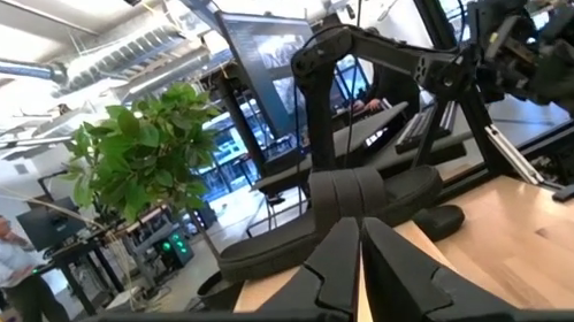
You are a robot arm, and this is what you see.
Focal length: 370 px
**Question:** Please compute the straight-line distance between pixel (236, 97) and pixel (46, 35). Measure in cm.
**Answer:** 371 cm.

**Question:** Depth of pixel (142, 290) from the viewer? Measure in cm.
**Answer:** 449 cm.

**Question:** Who's farther from the camera here, pixel (273, 117) or pixel (46, 35)?
**Answer:** Pixel (46, 35).

**Question:** Pixel (236, 97) — depth? Measure in cm.
**Answer:** 132 cm.

**Question:** What distance is pixel (165, 282) from the camera at? Measure in cm.
**Answer:** 471 cm.

**Question:** If you stretched a string from pixel (165, 282) straight to pixel (78, 247), how long would it be? Measure in cm.
**Answer:** 105 cm.

**Question:** Distance of pixel (273, 117) relative to pixel (73, 53)? Measure in cm.
**Answer:** 417 cm.

